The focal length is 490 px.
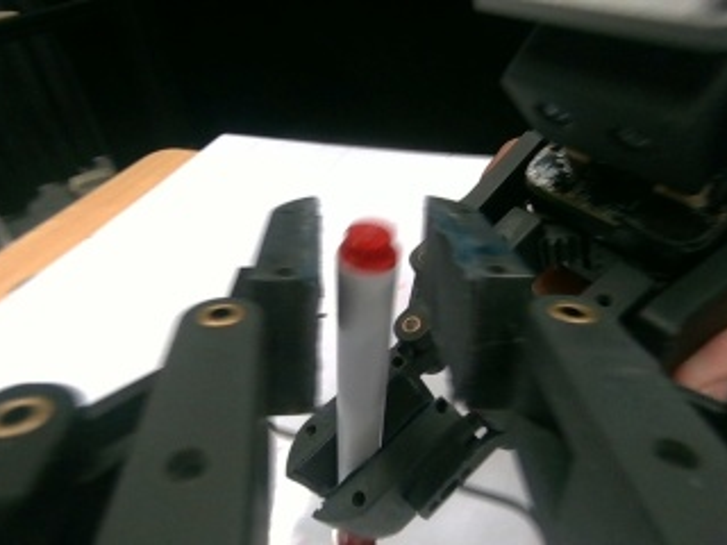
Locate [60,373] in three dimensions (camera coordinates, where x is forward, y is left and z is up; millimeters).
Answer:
(277, 176, -59)

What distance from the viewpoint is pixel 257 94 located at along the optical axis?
894 mm

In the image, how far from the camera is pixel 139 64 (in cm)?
107.2

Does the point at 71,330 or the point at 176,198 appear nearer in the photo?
the point at 71,330

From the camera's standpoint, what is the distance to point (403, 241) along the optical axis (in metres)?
0.359

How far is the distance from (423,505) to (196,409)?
82mm

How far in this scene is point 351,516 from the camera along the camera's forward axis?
0.104 meters

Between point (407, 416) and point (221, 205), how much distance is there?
0.337 metres

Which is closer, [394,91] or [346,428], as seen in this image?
[346,428]

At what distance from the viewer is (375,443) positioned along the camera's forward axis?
120mm

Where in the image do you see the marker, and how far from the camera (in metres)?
(364, 341), 0.100 metres

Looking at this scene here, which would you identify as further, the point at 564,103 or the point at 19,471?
the point at 564,103

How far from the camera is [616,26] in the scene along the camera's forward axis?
10.1 cm

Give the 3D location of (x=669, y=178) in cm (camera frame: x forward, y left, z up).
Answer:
(11.7, -7.1, 2.2)

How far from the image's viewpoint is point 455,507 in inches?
7.93

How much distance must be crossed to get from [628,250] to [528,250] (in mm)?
26

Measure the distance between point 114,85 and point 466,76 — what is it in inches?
33.69

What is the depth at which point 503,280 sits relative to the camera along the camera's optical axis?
0.277 feet
